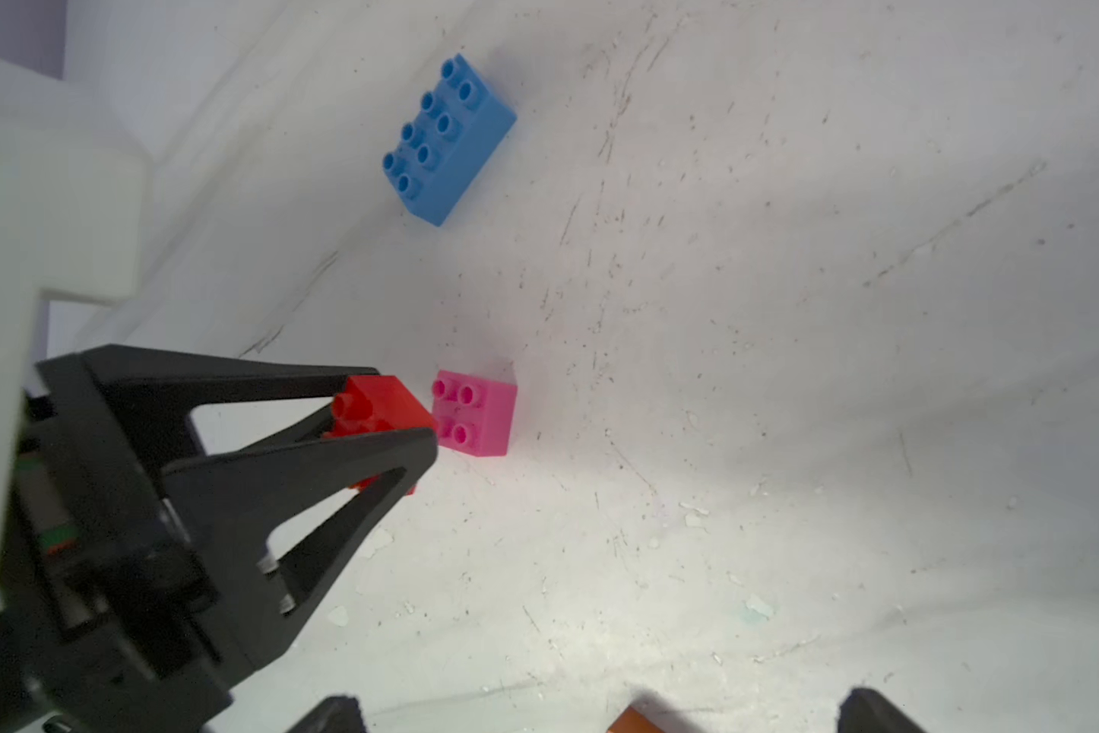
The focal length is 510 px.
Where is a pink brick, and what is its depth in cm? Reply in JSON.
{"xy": [474, 403], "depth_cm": 22.2}
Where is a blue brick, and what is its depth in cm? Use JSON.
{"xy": [459, 127], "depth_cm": 23.9}
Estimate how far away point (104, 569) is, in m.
0.12
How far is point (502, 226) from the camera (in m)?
0.25
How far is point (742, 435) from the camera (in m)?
0.19
